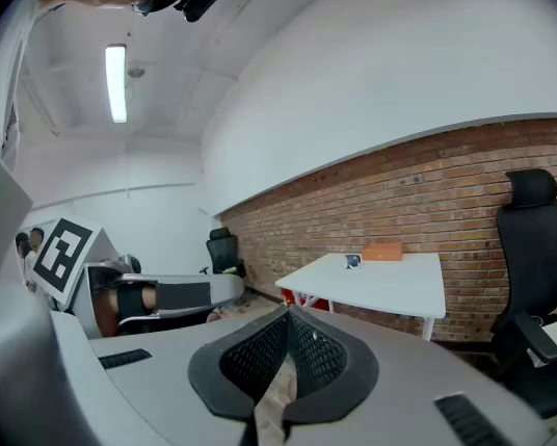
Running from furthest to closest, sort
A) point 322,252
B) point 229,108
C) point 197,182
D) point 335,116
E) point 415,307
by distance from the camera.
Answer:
point 197,182
point 229,108
point 322,252
point 335,116
point 415,307

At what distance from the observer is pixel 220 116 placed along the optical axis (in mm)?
2124

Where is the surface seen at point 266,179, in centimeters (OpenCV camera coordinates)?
(-11.8, -42.8, 150.9)

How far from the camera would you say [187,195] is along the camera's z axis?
9.030ft

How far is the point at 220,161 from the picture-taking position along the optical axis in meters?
2.274

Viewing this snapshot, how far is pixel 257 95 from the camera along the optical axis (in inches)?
56.33

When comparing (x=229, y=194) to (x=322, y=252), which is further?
(x=229, y=194)

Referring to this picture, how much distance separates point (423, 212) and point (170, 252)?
129.46 inches

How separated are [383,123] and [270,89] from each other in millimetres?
1155

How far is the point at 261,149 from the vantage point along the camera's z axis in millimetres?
1506

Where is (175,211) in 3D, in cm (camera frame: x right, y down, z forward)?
(-187.6, -21.9, 258.5)

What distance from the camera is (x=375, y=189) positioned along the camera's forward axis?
0.908 m

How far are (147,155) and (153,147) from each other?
20.8 cm

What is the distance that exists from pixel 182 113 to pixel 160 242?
222.6cm

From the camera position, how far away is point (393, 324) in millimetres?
854

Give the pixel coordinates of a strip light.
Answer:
[114, 83]

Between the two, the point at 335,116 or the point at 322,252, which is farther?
the point at 322,252

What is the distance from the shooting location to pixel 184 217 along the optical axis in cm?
267.3
